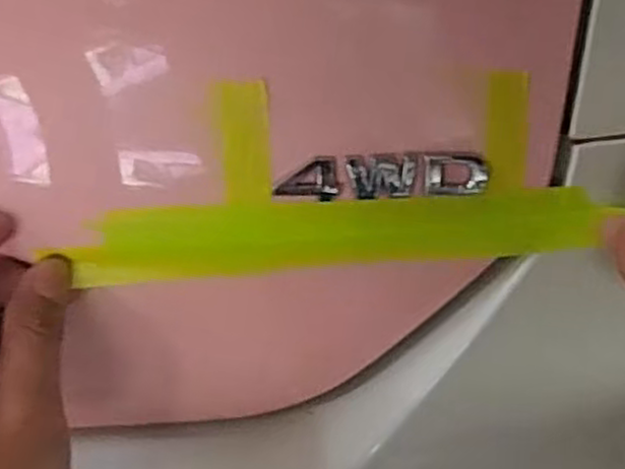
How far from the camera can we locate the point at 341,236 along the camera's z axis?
1.016 feet

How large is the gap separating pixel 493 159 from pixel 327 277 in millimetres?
93

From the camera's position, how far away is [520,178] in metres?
0.311

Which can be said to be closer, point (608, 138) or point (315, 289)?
point (608, 138)

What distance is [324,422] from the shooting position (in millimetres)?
370

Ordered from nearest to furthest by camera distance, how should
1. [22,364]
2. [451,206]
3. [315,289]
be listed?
[22,364], [451,206], [315,289]

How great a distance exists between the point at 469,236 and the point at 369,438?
0.368 feet

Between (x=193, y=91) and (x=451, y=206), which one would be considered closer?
(x=451, y=206)

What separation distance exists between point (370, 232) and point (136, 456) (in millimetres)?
158

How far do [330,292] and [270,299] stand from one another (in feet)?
0.091

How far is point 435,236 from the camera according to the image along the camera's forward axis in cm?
31.3

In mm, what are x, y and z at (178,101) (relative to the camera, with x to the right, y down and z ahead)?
(-154, -154, 873)

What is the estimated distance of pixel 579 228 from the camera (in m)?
0.321

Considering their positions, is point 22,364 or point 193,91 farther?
point 193,91

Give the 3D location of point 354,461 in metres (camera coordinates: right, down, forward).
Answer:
(0.020, 0.107, 0.357)

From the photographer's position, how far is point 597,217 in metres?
0.322

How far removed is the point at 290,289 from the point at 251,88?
0.331 feet

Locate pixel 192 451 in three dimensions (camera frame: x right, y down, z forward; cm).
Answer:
(-5.8, 10.4, 36.9)

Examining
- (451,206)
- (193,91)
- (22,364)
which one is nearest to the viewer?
(22,364)

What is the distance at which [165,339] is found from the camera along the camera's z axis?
0.349m

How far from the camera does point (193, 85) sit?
2.850 ft

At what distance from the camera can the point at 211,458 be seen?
0.368 metres

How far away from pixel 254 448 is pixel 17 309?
0.139 meters
